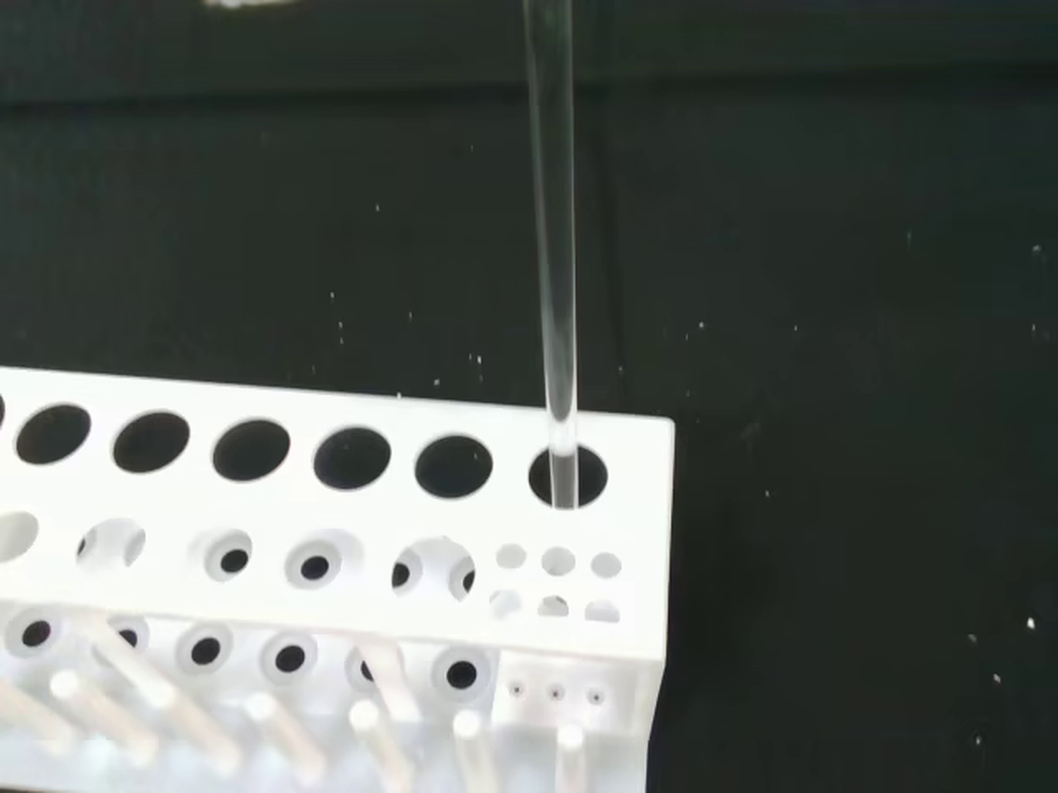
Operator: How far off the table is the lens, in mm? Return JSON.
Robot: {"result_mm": 331}
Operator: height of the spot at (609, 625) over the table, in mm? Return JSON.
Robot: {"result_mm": 89}
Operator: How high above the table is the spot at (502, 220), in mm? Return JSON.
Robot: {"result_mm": 0}
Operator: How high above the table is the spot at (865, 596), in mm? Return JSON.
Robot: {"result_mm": 0}
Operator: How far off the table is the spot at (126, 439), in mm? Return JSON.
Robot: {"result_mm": 82}
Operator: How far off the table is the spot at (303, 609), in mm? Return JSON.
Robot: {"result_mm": 90}
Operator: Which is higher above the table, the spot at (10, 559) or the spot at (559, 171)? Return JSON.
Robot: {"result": "spot at (559, 171)"}
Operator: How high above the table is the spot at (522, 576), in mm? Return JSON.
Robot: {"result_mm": 89}
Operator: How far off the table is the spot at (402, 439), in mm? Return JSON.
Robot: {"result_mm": 90}
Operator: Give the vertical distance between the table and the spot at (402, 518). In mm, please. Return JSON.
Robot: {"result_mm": 90}
